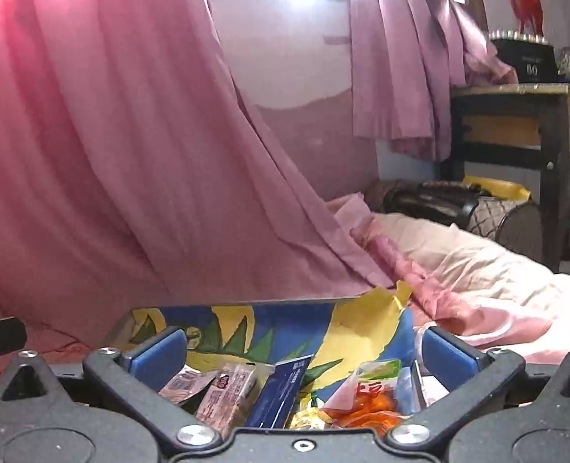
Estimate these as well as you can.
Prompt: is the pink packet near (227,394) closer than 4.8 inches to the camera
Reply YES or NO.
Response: NO

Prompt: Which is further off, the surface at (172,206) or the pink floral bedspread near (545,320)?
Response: surface at (172,206)

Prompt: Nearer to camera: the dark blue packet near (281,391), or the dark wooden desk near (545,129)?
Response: dark blue packet

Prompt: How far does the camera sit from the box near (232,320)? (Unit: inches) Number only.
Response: 17.2

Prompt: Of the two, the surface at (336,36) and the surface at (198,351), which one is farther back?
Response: surface at (336,36)

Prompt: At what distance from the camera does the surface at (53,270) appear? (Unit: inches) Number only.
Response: 19.0

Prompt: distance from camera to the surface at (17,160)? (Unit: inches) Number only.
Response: 17.2

